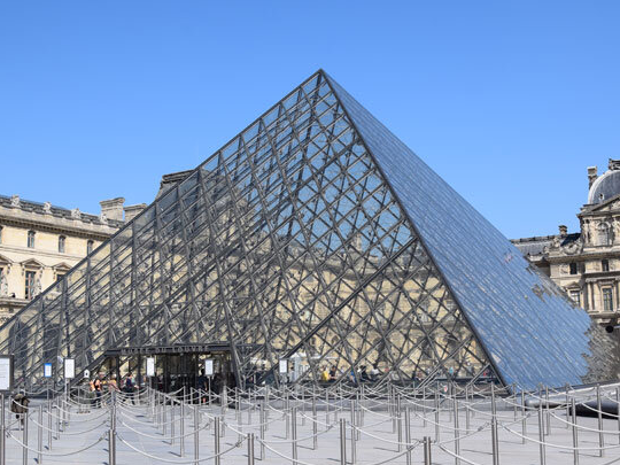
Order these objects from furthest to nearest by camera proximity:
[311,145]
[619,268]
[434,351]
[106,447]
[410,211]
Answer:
1. [619,268]
2. [311,145]
3. [410,211]
4. [434,351]
5. [106,447]

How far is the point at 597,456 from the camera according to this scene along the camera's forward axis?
1087 centimetres

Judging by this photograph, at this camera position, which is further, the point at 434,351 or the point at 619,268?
the point at 619,268

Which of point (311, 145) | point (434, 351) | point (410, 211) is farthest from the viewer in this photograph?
point (311, 145)

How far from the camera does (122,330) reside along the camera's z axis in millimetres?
23987

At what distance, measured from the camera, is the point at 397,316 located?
64.0 ft

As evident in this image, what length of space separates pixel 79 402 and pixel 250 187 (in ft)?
29.6

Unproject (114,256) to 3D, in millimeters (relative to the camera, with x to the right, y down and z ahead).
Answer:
(-7007, 868, 27045)

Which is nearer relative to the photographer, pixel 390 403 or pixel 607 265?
pixel 390 403

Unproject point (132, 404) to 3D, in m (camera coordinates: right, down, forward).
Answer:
(-5.41, 5.25, 22.85)

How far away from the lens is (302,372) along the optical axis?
20108mm

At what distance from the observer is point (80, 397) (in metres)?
21.2

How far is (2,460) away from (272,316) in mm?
13389

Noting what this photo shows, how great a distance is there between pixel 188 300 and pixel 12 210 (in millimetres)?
35002

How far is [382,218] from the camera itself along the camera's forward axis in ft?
71.7

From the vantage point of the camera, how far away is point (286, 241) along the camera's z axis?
23215mm

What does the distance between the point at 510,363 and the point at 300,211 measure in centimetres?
877

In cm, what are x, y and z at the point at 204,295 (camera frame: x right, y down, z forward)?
(-328, 197, 2348)

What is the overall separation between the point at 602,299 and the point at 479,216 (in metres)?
43.8

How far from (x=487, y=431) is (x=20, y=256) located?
4679 centimetres

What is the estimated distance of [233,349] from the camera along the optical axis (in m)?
21.1

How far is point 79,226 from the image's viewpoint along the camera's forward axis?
58.3 m
